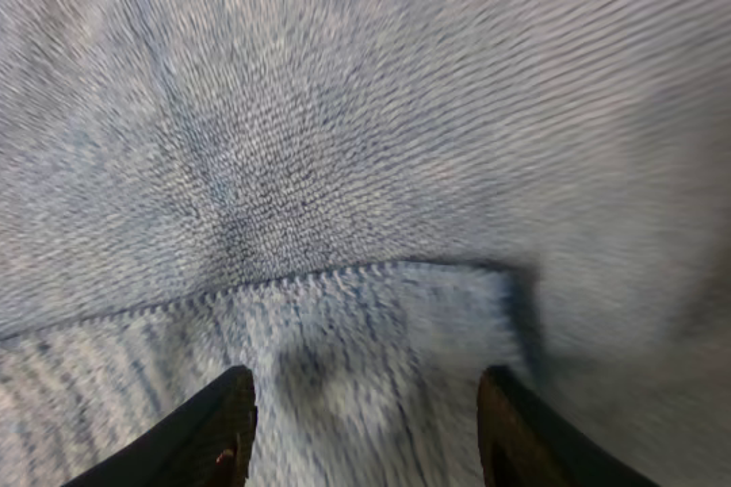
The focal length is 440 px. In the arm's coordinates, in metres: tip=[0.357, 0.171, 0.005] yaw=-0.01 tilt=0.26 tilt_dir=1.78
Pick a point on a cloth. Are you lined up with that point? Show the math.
Cloth: pixel (194, 146)
Where the gripper would land: (366, 371)
Gap right in the image: about -0.041 m
Gap up in the image: about 0.055 m
Image right, in the arm's axes = (cos(yaw), sin(yaw)) = (cos(-0.01), sin(-0.01)) = (1.000, -0.010)
Image up, in the arm's axes = (-sin(yaw), cos(yaw)) = (0.010, 1.000)
Move = gap right * image right + gap up * image up = -0.041 * (1.000, -0.010) + 0.055 * (0.010, 1.000) = (-0.040, 0.055) m
Goal = tip + move = (0.357, 0.171) + (-0.040, 0.055) = (0.317, 0.226) m
Length of the move = sqrt((-0.040)^2 + 0.055^2) = 0.068 m
Lined up (within 0.02 m)? 0.068 >= 0.02, so no
